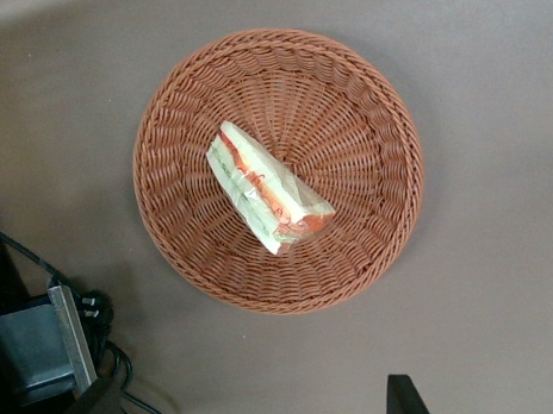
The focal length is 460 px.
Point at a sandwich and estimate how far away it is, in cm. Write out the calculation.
Pixel: (267, 187)
Opposite edges: (238, 214), (282, 164)
Size in pixels = sqrt((282 - 238)^2 + (214 - 164)^2) = 67 px
True size: about 6.4 cm
Depth = focal length * true size / size in pixels = 460 * 6.4 / 67 = 43.9 cm
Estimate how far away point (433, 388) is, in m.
0.586
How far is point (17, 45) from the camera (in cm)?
48.6
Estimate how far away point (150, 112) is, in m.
0.445
